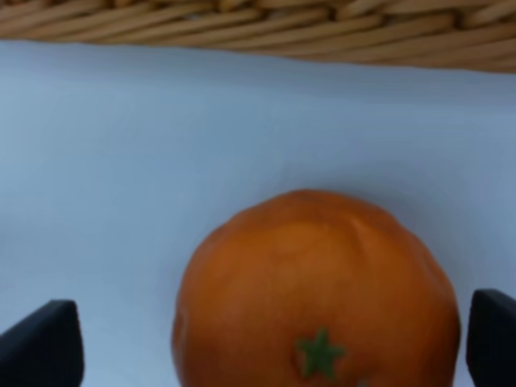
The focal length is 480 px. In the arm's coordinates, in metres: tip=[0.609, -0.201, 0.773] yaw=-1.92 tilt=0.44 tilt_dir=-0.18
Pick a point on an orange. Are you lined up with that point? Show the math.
Orange: at (315, 282)
Spot straight below the gripper: (275, 321)
Gap right in the image ≈ 0.010 m
Gap up in the image ≈ 0.011 m
Image right, in the arm's axes = (cos(yaw), sin(yaw)) = (cos(-1.92), sin(-1.92)) = (-0.342, -0.940)
Image up, in the arm's axes = (-sin(yaw), cos(yaw)) = (0.940, -0.342)
Move = gap right · image right + gap up · image up = 0.010 · (-0.342, -0.940) + 0.011 · (0.940, -0.342) = (0.007, -0.013) m
Goal = tip + move = (0.609, -0.201) + (0.007, -0.013) = (0.616, -0.214) m
Length of the move = √(0.007² + (-0.013)²) = 0.015 m
Lined up (within 0.02 m)? 0.015 < 0.02, so yes
